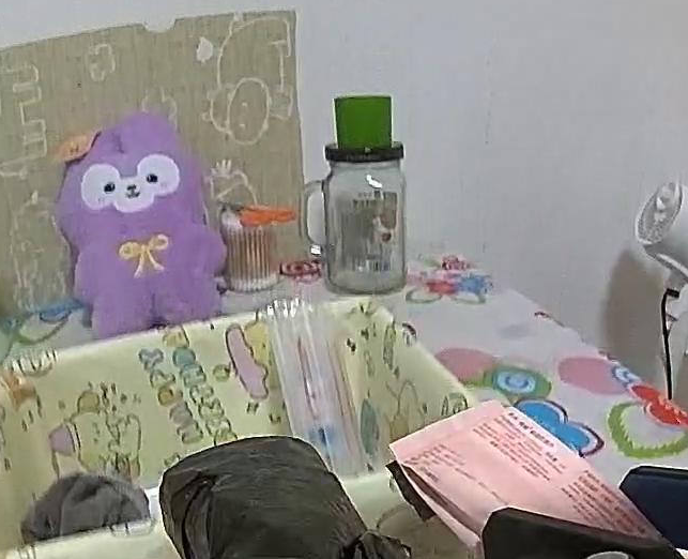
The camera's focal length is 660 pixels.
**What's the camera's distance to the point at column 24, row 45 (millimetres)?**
582 mm

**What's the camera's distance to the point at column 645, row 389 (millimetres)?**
448 mm

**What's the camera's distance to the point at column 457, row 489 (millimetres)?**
147 mm

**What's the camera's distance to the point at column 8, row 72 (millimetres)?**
584 mm

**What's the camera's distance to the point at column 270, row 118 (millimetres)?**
693 mm

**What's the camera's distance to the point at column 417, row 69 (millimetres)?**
728 mm

